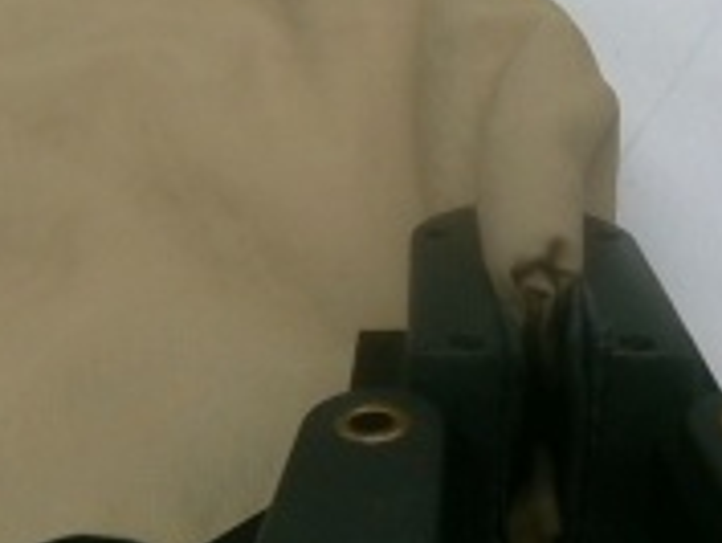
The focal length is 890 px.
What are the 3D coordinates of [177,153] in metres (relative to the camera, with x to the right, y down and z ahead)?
(-0.034, -0.022, 0.171)

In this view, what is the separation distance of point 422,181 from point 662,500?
80 mm

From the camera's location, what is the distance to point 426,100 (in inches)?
5.78

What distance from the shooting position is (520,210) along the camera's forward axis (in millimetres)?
101

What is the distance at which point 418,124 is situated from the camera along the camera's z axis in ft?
0.50

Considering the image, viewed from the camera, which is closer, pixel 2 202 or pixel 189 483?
pixel 189 483

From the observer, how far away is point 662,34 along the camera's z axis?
185 mm

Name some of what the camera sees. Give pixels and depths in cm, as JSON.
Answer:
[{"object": "small tuck", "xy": [540, 181], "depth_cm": 10.4}]

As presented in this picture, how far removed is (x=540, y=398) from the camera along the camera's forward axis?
0.09 metres

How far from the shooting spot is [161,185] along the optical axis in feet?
0.55

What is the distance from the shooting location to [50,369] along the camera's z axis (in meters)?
0.14

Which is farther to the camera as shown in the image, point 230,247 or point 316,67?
point 316,67

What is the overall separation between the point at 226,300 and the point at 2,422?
3.8cm

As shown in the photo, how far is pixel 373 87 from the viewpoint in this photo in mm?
169

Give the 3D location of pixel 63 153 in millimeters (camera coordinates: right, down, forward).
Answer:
(-56, -22, 173)

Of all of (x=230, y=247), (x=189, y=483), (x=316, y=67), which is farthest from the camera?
(x=316, y=67)

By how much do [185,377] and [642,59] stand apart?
0.371ft
